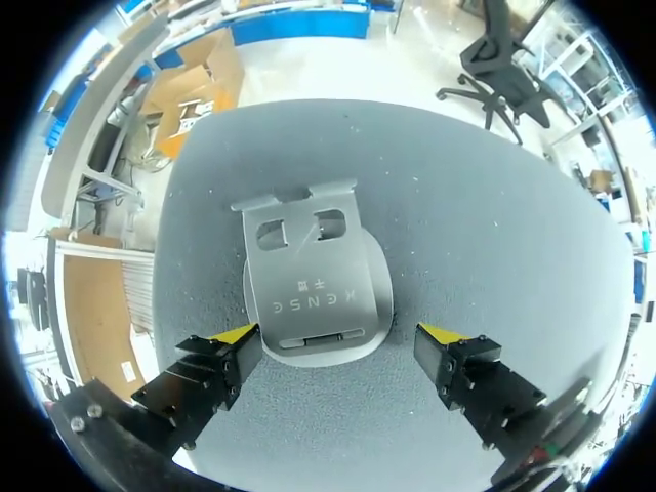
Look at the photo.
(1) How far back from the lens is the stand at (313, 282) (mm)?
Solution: 103 millimeters
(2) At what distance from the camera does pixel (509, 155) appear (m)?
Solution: 0.136 meters
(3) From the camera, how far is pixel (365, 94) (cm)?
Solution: 94.8 centimeters
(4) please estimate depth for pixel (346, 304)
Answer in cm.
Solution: 10.2 centimeters
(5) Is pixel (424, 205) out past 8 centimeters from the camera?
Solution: yep
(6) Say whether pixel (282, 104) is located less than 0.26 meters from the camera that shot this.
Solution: yep
